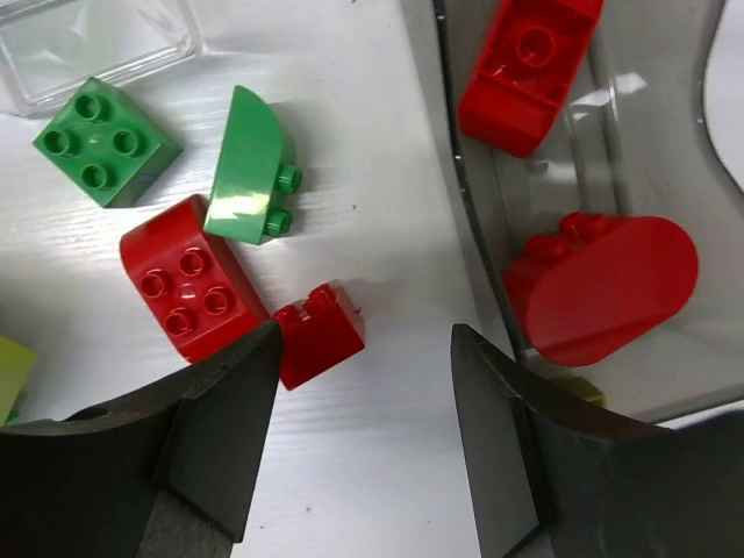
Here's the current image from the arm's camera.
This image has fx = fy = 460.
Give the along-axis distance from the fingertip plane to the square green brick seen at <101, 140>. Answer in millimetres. 52 mm ahead.
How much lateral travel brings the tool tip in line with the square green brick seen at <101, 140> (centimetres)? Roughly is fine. 9 cm to the left, approximately.
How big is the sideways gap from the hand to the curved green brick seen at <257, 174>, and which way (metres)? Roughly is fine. 0.03 m to the left to line up with the curved green brick seen at <257, 174>.
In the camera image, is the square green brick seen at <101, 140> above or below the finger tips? In the camera image, the square green brick seen at <101, 140> is above the finger tips.
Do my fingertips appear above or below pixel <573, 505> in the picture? The fingertips appear above pixel <573, 505> in the picture.
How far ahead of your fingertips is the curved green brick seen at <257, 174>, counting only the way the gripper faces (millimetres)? About 37 mm along the axis.
